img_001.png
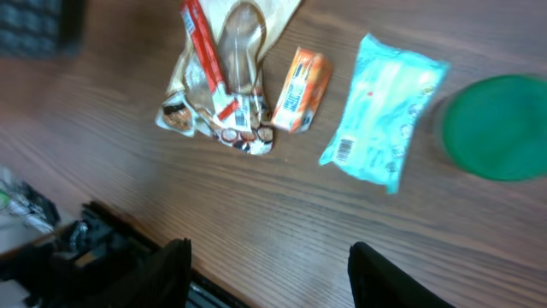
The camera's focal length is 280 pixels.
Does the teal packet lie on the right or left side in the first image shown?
right
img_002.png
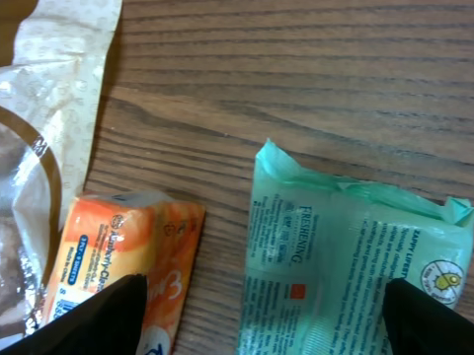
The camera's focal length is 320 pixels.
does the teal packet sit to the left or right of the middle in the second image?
right
